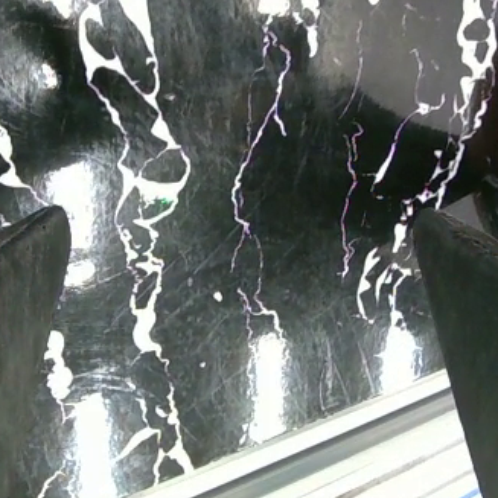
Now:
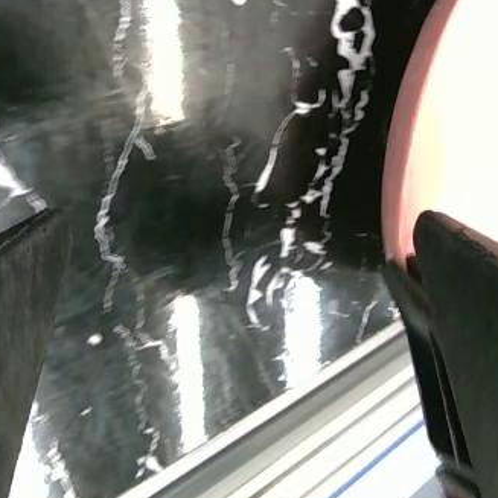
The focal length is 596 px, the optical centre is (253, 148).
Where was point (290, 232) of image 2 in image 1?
[402, 228]
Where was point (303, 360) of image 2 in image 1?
[402, 363]
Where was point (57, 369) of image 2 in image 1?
[181, 317]
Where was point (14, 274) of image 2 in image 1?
on the gripper
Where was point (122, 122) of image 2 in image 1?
[264, 97]
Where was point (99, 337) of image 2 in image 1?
[221, 295]
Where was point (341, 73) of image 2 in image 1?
[464, 80]
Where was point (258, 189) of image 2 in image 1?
[376, 180]
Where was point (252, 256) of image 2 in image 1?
[365, 245]
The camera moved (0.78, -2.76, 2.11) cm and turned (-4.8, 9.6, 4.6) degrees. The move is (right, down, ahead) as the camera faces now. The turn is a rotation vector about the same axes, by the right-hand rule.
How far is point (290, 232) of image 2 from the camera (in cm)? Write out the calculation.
Same point in image 1: (402, 228)
Lens distortion: small
Without the rotation = (402, 228) rotated by (4.8, -9.6, -4.6) degrees = (302, 168)
Disparity in y = 168 - 232 = -64 px
Pixels from centre = 168 - 148 = 20 px
Depth = (focal length * move down - pixels from centre * move ahead) / disparity = (596 * (-2.76) - 20 * 2.11) / (-64) = (-1644.96 - 42.2) / (-64) = -1687.16 / (-64) = 26.4 cm
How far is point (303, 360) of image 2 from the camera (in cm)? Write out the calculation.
Same point in image 1: (402, 363)
Lens distortion: small
Without the rotation = (402, 363) rotated by (4.8, -9.6, -4.6) degrees = (311, 295)
Disparity in y = 295 - 360 = -65 px
Pixels from centre = 295 - 148 = 147 px
Depth = (focal length * move down - pixels from centre * move ahead) / disparity = (596 * (-2.76) - 147 * 2.11) / (-65) = (-1644.96 - 310.17) / (-65) = -1955.13 / (-65) = 30.1 cm
